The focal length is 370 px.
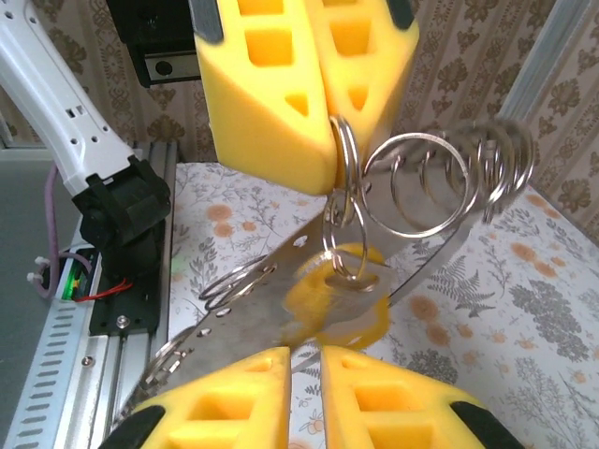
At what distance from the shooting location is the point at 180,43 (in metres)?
0.130

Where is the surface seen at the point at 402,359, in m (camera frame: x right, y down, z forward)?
(0.116, 0.156, 0.419)

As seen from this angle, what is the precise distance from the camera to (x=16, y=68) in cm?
32.1

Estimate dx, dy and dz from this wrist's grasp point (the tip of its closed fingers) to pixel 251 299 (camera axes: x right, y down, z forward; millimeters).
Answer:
(-15, -16, 3)

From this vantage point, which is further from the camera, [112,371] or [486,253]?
[486,253]

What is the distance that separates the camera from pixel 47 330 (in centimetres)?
39.6

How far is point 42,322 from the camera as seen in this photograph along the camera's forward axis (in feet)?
1.321

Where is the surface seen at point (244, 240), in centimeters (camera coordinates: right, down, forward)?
(-8.4, 2.4, 53.4)

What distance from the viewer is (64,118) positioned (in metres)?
0.341

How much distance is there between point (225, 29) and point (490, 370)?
475 mm

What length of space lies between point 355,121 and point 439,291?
1.590 feet

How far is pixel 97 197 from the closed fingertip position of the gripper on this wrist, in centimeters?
33.0

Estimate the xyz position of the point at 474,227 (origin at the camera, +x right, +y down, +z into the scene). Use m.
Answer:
(0.297, 0.006, 0.625)

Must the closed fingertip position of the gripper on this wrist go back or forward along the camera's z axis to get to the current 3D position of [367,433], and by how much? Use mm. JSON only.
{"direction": "back", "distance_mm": 37}

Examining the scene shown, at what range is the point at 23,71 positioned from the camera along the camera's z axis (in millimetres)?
324

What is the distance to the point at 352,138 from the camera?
0.072m

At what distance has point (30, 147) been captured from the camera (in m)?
0.631

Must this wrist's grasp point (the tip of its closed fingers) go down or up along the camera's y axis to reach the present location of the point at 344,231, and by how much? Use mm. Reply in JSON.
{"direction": "up", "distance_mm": 34}

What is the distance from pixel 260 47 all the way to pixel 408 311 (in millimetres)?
450

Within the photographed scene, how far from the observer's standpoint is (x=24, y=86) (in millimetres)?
327

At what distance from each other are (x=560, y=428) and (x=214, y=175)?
58.6 centimetres

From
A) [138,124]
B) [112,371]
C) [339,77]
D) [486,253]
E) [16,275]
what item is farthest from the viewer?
[138,124]

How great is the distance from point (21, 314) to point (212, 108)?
1.494ft

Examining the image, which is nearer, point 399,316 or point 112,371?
point 112,371

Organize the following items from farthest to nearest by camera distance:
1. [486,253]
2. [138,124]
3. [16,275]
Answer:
1. [138,124]
2. [486,253]
3. [16,275]

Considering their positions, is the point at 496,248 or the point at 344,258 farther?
the point at 496,248

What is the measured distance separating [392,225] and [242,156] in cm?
3.9
